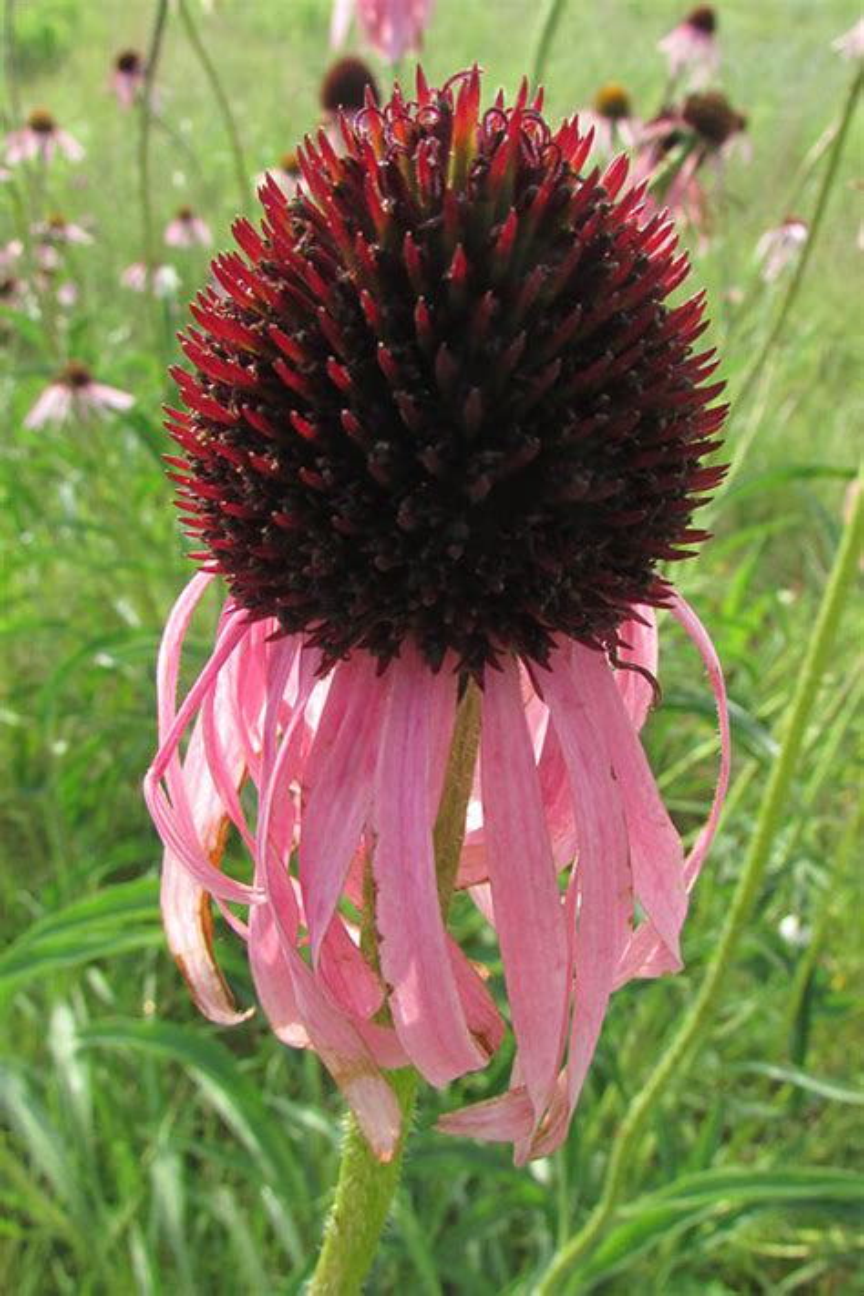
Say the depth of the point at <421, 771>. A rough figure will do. It's roughly 0.11 m from the lens.
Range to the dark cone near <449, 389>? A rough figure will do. Approximately 0.11 m.
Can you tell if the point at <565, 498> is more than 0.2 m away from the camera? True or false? false
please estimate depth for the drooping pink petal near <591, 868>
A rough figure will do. Somewhere near 0.11 m.
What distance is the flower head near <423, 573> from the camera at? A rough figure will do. Close to 0.11 m.
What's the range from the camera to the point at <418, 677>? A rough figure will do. The point at <418, 677> sits about 0.11 m away.
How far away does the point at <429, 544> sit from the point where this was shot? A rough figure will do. That's 0.11 m.
